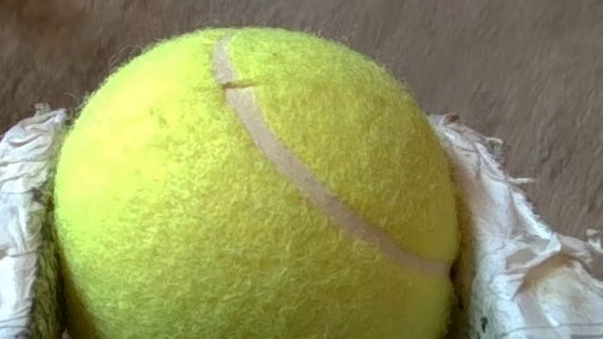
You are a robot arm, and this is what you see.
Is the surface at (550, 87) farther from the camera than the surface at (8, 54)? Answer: yes
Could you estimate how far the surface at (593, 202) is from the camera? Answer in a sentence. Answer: It's 28.1 inches away.
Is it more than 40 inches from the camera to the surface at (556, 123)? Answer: no
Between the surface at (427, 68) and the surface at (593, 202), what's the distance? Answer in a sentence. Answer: My estimate is 8.1 inches.
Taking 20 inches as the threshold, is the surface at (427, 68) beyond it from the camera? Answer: yes
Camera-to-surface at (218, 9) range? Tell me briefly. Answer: 25.5 inches from the camera.
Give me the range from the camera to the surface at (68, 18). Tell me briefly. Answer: Around 24.4 inches.
